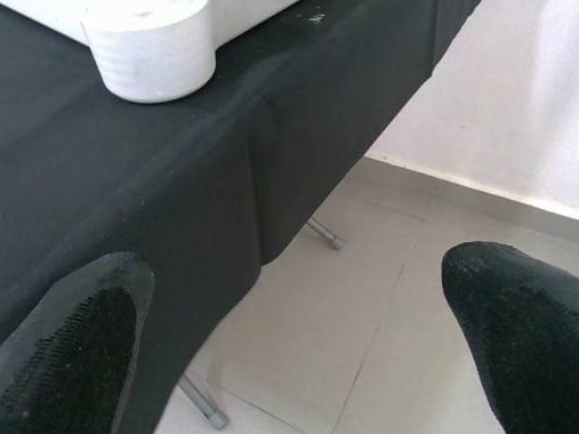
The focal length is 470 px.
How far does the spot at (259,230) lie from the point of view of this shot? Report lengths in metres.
0.267 metres.
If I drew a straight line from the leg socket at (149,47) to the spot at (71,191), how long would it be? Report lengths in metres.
0.073 metres.
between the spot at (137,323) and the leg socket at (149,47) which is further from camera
The leg socket at (149,47).
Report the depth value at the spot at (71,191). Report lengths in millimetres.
197 millimetres.
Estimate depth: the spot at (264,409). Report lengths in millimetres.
851 millimetres.
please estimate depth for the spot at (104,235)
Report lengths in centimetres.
18.5 centimetres.
